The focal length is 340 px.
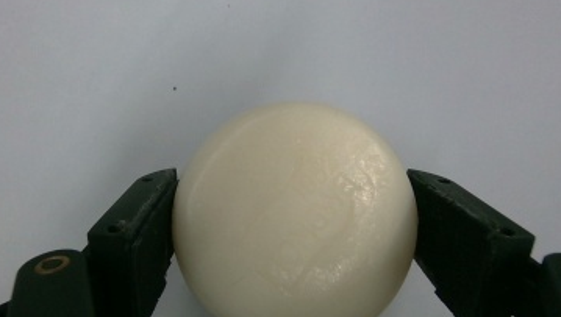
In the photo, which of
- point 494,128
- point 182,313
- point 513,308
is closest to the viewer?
point 513,308

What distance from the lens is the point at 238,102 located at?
0.465 ft

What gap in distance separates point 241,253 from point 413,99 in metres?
0.104

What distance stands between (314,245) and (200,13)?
0.123 meters

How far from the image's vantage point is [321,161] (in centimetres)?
8.1

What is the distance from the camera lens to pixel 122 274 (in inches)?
2.53

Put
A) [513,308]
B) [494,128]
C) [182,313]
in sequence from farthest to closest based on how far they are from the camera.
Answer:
[494,128]
[182,313]
[513,308]

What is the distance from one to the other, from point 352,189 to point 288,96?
0.238 feet

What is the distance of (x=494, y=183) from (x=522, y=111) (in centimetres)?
3.4

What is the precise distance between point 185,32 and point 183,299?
11.2cm

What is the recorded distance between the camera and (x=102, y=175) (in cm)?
13.2

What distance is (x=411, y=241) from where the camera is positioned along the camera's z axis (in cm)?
8.5

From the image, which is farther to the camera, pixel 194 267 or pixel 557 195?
pixel 557 195

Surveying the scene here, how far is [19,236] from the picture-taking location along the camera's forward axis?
0.124m

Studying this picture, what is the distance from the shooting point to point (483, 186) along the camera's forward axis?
0.134m

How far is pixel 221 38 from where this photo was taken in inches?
5.90

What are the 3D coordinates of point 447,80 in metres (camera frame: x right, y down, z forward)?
(0.070, -0.033, 0.146)

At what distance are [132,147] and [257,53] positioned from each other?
2.61 inches

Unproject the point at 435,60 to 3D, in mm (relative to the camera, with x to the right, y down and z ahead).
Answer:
(65, -42, 149)

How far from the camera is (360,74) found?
0.480 ft

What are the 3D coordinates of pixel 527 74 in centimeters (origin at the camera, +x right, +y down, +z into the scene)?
(10.3, -3.5, 14.8)

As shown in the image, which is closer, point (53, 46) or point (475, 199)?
point (475, 199)

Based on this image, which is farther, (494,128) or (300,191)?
(494,128)
